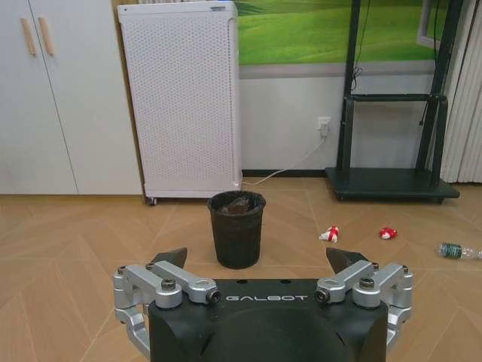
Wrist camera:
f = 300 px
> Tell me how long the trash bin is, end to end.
~0.326 metres
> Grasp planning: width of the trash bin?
~0.192 metres
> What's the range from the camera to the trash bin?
~1.129 metres
